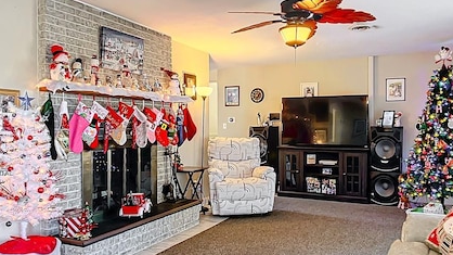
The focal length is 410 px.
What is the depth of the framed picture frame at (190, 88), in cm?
582.0
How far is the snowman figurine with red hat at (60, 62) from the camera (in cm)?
356.8
